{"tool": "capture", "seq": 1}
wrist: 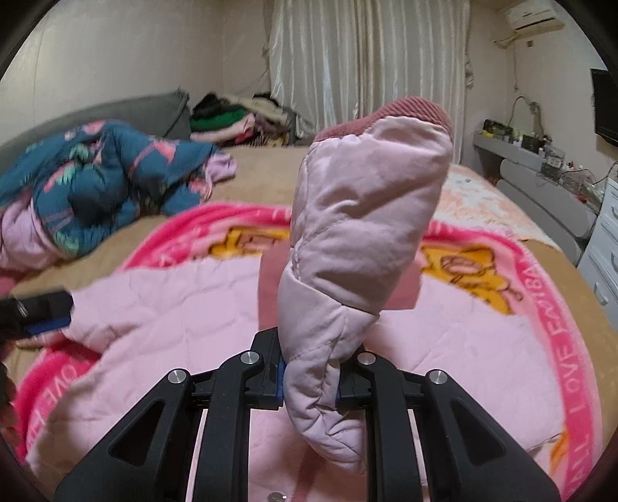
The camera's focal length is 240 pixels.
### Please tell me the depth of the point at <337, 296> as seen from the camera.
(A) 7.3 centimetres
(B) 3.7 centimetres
A

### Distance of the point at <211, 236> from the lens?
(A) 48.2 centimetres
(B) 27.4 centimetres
A

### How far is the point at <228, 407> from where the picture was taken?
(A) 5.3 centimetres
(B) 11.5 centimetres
A

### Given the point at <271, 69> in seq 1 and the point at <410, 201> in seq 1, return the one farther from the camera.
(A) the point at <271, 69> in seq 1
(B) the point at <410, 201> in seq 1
A

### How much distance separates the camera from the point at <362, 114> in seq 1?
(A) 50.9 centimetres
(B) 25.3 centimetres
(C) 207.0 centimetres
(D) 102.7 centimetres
C

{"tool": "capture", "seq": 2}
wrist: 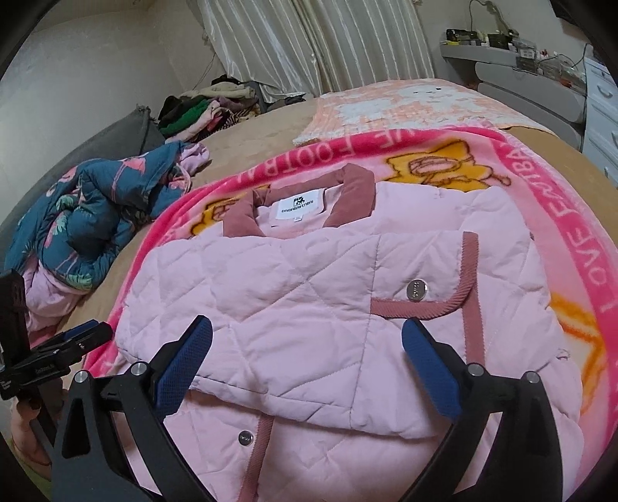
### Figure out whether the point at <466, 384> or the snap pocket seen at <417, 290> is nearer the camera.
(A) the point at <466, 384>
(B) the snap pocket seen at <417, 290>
A

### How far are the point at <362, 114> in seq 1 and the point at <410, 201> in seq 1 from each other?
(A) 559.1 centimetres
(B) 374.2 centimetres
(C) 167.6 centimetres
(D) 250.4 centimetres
D

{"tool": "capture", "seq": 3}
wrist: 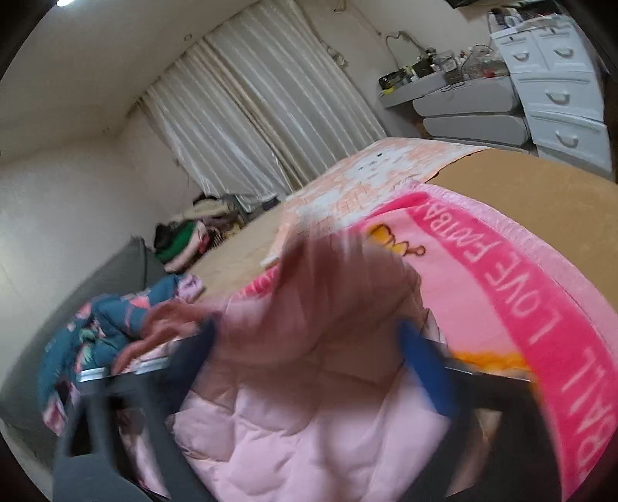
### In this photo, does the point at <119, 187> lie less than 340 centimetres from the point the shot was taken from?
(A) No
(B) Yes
B

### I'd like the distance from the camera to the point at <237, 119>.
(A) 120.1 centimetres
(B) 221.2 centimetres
B

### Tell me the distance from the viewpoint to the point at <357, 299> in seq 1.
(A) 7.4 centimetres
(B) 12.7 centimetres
A

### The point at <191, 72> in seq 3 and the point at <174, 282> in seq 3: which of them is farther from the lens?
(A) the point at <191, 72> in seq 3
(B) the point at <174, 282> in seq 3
A

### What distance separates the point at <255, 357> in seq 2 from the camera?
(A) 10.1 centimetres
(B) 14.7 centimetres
B

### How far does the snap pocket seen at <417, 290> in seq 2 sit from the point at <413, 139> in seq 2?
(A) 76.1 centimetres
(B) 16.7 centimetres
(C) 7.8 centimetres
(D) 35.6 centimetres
D

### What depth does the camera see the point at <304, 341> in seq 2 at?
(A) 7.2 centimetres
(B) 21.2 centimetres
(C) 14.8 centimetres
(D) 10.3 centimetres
C

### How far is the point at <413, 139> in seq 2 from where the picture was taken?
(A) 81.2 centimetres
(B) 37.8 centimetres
B

